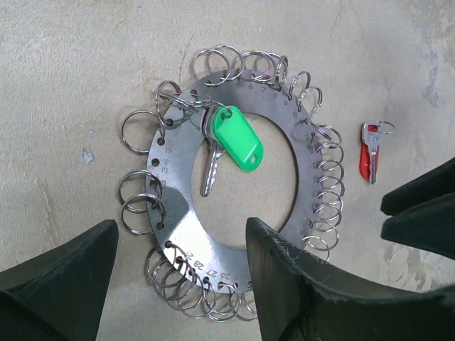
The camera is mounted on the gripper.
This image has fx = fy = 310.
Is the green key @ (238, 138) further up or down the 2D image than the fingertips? In the 2D image, the green key @ (238, 138) appears further up.
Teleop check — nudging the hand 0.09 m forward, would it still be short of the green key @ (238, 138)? no
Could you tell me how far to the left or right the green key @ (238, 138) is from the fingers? 0.032 m right, more or less.
